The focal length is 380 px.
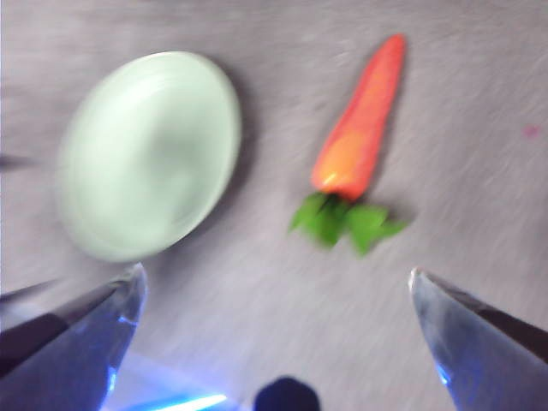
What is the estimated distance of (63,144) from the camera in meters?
0.439

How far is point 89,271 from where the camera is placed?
0.387 m

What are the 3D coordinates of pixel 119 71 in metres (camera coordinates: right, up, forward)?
(-0.165, 0.136, 0.398)

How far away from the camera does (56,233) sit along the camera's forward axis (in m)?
0.413

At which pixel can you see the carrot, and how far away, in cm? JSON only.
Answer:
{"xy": [360, 128], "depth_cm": 29.2}

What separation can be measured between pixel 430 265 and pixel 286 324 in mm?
119

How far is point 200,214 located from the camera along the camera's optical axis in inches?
13.02

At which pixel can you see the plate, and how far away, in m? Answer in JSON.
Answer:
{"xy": [146, 154], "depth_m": 0.394}

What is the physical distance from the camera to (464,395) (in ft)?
0.324

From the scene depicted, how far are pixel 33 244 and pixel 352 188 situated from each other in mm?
352

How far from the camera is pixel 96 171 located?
41.2 cm

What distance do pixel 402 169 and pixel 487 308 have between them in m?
0.211

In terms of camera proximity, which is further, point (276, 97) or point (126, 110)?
point (126, 110)

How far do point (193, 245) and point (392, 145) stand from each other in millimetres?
195

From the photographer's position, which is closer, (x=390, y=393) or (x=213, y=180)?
(x=390, y=393)

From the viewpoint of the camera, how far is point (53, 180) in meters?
0.432

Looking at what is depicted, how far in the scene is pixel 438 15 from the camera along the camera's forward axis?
0.318 meters

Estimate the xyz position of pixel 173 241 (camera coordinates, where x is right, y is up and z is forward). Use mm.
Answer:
(-98, -34, 352)
